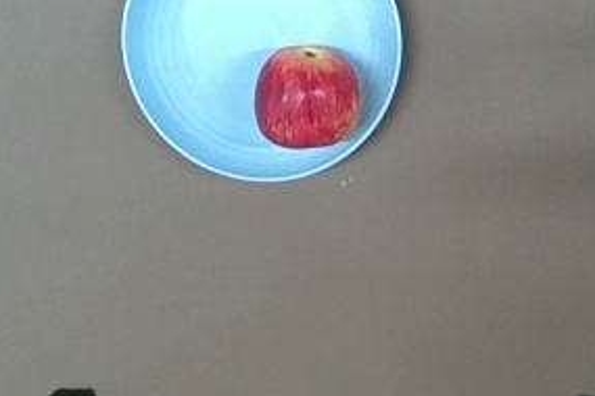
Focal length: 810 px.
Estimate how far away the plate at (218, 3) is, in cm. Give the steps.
Actual size ≈ 20.0 cm
Opposite edges: (122, 42), (401, 42)
Size in the image = 401 − 122 = 279 px
Distance from the camera = focal length × actual size ÷ size in the image = 810 × 20.0 ÷ 279 = 58.1 cm
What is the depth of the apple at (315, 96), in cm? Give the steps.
Actual size ≈ 7.0 cm
Opposite edges: (255, 96), (360, 96)
Size in the image = 360 − 255 = 105 px
Distance from the camera = focal length × actual size ÷ size in the image = 810 × 7.0 ÷ 105 = 54.0 cm
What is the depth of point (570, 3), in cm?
58.1
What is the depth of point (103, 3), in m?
0.59
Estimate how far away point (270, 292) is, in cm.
63.7
